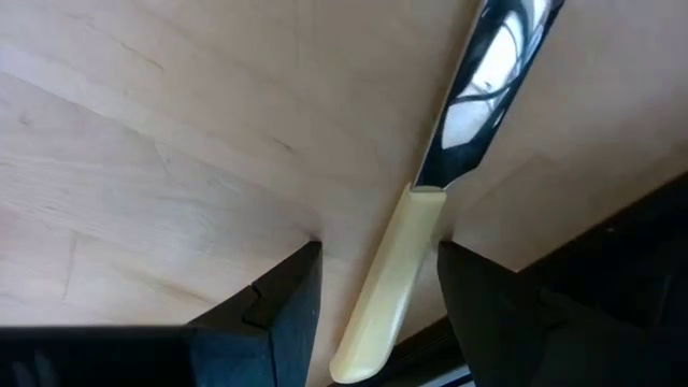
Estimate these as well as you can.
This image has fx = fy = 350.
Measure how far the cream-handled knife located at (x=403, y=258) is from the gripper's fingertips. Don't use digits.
one centimetre
